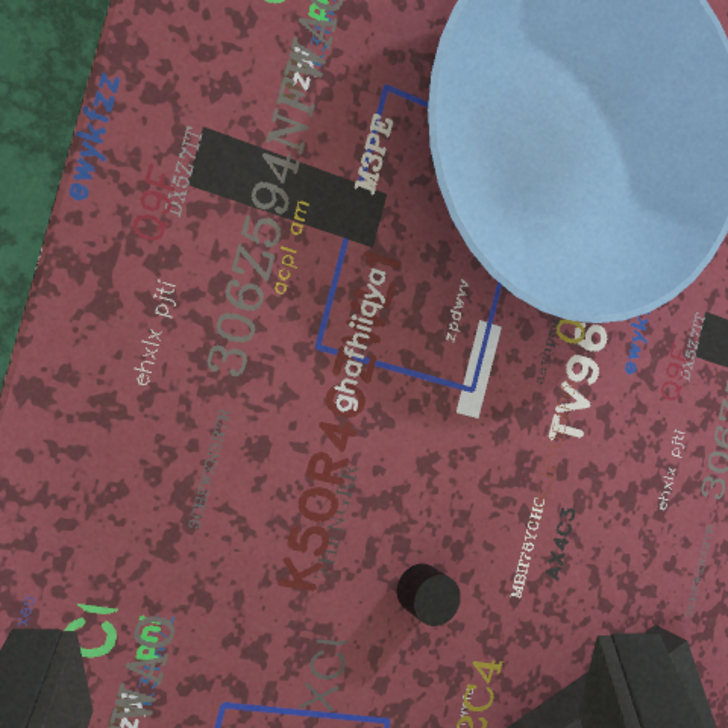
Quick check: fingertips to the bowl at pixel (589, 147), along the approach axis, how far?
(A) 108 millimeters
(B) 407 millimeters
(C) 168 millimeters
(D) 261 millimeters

D

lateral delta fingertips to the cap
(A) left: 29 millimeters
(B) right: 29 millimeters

B

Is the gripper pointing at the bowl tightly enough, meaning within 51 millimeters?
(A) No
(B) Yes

A

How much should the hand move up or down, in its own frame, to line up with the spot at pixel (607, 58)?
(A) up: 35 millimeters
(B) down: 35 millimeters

A

